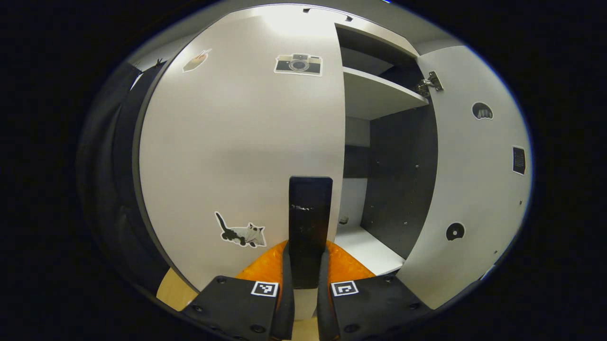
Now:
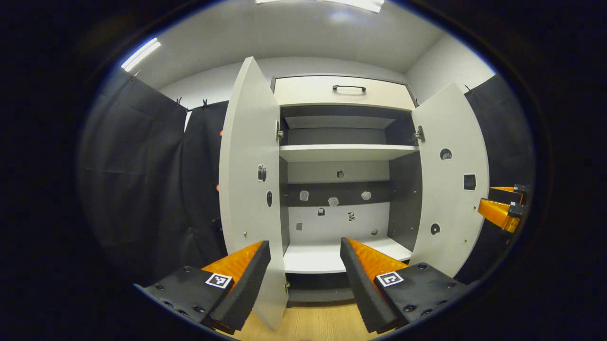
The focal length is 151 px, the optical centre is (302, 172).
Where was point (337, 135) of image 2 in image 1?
hidden
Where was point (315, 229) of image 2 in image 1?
hidden
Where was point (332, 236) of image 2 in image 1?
hidden
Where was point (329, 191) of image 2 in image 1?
hidden
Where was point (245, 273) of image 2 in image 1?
on the gripper
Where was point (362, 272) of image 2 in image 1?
on the gripper
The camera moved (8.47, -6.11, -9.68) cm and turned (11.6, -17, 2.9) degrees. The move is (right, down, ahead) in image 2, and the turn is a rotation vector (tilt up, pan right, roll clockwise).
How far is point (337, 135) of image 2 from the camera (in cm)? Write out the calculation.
Match in image 1: hidden, so can't triangulate
Estimated depth: about 64.7 cm
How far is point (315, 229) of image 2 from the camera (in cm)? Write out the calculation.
Match in image 1: hidden, so can't triangulate
Estimated depth: about 66.6 cm
